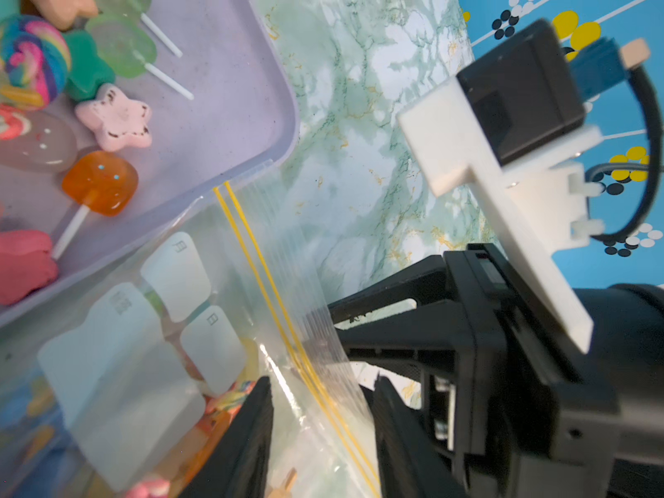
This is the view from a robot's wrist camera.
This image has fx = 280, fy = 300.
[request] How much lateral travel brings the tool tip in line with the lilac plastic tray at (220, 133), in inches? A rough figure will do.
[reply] 2 inches left
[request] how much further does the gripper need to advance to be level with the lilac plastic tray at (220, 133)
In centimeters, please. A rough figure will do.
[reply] approx. 9 centimeters
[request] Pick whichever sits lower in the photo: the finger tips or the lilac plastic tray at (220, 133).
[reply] the finger tips
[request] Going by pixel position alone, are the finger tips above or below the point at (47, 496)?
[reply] above
